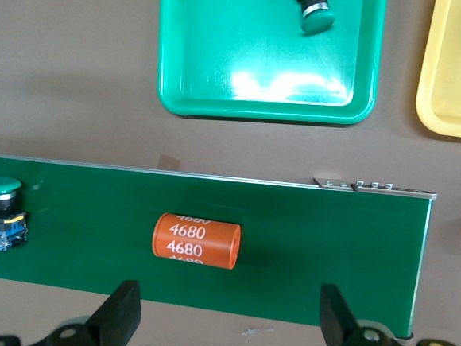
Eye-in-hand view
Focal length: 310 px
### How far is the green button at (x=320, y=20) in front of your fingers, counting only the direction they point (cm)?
19.5 centimetres.

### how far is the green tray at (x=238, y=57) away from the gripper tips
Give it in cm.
29.5 centimetres.

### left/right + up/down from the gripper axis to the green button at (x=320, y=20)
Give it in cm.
8.6 centimetres to the right; 21.2 centimetres up.

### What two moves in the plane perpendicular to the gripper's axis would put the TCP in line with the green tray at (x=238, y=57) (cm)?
0.5 centimetres to the left; 18.1 centimetres up.

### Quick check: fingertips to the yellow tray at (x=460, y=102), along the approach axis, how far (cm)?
19.5 centimetres.

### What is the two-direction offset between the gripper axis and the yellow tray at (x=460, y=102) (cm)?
24.8 centimetres to the right; 12.5 centimetres up.

